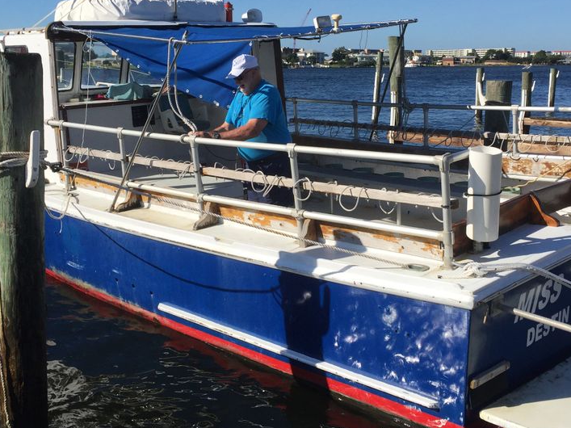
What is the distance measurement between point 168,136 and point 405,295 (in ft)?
8.33

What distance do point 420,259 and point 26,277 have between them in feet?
9.71

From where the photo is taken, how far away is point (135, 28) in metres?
7.09

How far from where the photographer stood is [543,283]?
482 cm

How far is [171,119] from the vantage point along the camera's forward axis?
8625 mm

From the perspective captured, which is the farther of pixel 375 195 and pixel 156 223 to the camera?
pixel 156 223

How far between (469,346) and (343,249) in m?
1.36

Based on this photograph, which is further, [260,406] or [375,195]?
[260,406]

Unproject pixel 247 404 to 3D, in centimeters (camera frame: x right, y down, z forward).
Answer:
(-33, 168, 579)

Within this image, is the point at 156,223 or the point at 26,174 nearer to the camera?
the point at 26,174

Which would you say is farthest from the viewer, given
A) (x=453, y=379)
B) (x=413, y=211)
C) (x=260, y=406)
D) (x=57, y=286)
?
(x=57, y=286)

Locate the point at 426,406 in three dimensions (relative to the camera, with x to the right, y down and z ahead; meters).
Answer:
(1.03, 1.39, 4.69)

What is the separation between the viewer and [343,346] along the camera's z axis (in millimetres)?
5101

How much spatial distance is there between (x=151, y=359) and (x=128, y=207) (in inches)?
63.4

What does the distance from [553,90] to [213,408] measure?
16.1 m

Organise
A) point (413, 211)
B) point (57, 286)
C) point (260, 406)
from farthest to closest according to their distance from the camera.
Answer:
point (57, 286) → point (413, 211) → point (260, 406)

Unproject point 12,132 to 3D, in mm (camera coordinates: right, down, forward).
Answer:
(-1951, -583, 4642)

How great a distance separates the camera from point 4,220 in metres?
4.74

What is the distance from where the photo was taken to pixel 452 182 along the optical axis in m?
7.82

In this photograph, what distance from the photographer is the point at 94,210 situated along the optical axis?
6927 mm

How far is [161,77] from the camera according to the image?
683 centimetres

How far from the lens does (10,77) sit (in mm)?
4543

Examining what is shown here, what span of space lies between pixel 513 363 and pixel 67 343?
15.3 feet
